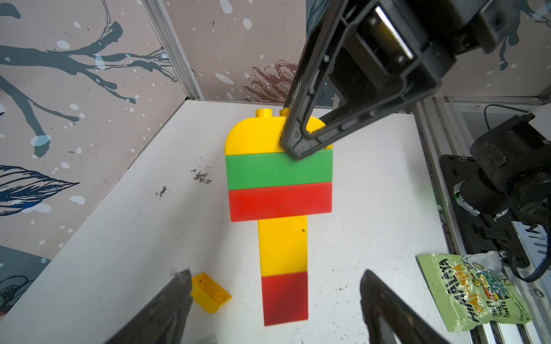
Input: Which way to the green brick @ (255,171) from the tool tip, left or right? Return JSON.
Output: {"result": "left"}
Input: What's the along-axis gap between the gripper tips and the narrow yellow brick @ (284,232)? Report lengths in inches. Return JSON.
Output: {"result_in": 1.2}
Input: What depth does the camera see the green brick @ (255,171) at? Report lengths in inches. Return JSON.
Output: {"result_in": 4.3}
